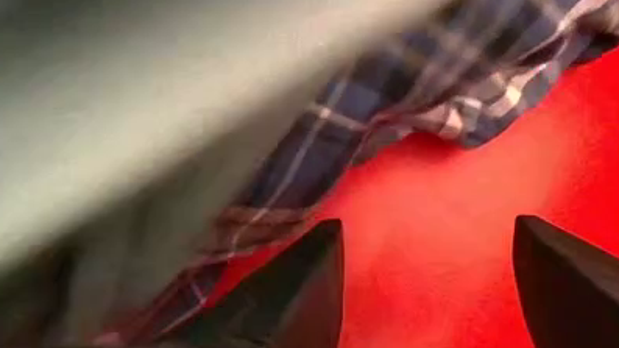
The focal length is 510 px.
**Question:** Between pixel (431, 253) and pixel (275, 60), what's closest to the camera?
**Answer:** pixel (275, 60)

**Question:** How far from the camera would you say pixel (237, 31) is? In millimetres, please.
**Answer:** 68

**Question:** Depth reading at pixel (615, 217)? In millimetres, please.
**Answer:** 172

**Question:** What's the depth to pixel (605, 275)? In millimetres, please.
**Answer:** 71

**Question:** Length of the straight line joining pixel (237, 31) and pixel (615, 217)? In millimetres, please.
**Answer:** 163

**Question:** I'd like the distance from the camera to pixel (577, 209). In millimetres, please.
**Answer:** 173

**Question:** Please tell me the depth of pixel (616, 113) as seen from the camera. In millimetres, please.
**Answer:** 178

**Question:** How far apart are pixel (275, 60) and pixel (577, 209) in real space, point to point? In millimetres, please.
**Answer:** 148

